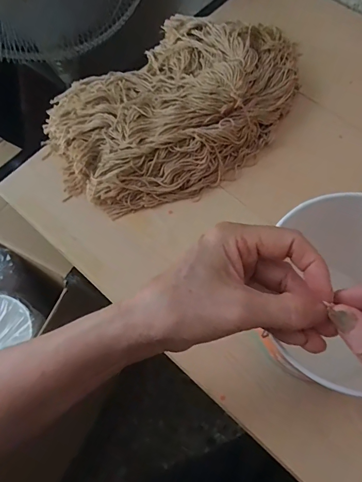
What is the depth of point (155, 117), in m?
0.47
